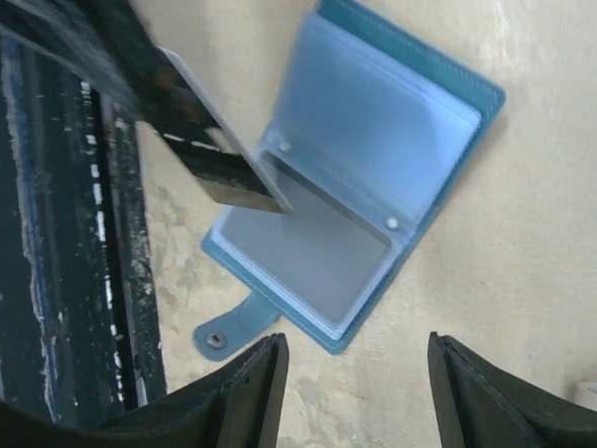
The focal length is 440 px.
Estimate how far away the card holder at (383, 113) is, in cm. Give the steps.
True size ≈ 17.4 cm
Edge pixels: (230, 350), (415, 40)
Size in pixels = √((415 - 230)² + (350 - 40)²) = 361 px
Depth = focal length · true size / size in pixels = 440 · 17.4 / 361 = 21.2 cm
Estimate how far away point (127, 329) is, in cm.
29.7
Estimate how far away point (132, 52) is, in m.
0.131
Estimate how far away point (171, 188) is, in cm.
27.0
